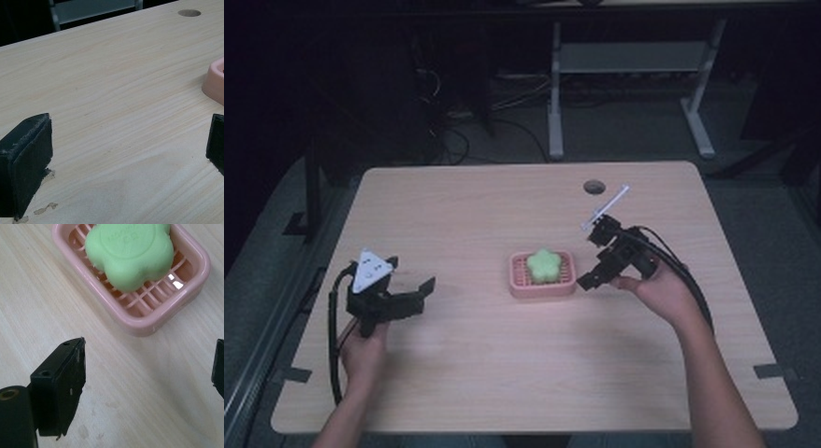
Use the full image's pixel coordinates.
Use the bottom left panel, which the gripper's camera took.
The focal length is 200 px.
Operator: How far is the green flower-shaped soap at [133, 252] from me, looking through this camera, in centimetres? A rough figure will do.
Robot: 14 cm.
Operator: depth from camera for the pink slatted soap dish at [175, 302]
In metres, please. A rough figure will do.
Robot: 0.15 m.
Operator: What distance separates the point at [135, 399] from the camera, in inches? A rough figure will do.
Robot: 7 in.
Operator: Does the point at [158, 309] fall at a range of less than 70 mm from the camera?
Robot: No.
